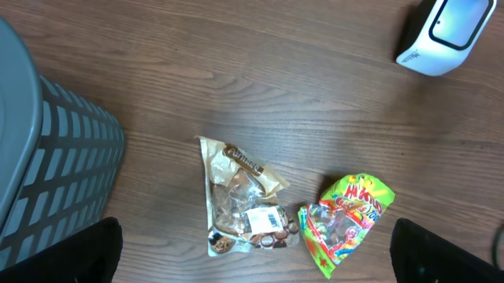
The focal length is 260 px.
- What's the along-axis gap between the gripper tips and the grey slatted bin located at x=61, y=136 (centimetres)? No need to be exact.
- The grey slatted bin located at x=61, y=136: 12 centimetres.
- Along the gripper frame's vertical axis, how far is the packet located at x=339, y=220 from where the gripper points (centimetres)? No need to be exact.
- Go 21 centimetres down.
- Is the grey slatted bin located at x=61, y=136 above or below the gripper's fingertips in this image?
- The grey slatted bin located at x=61, y=136 appears above the gripper's fingertips in the image.
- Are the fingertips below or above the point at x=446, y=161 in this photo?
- The fingertips appear below the point at x=446, y=161 in the photo.
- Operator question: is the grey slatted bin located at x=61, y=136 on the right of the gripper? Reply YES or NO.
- NO
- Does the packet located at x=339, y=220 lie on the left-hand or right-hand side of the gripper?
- Confirmed: right.
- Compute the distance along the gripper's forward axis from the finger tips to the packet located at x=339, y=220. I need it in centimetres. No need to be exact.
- Roughly 23 centimetres ahead of the tips.
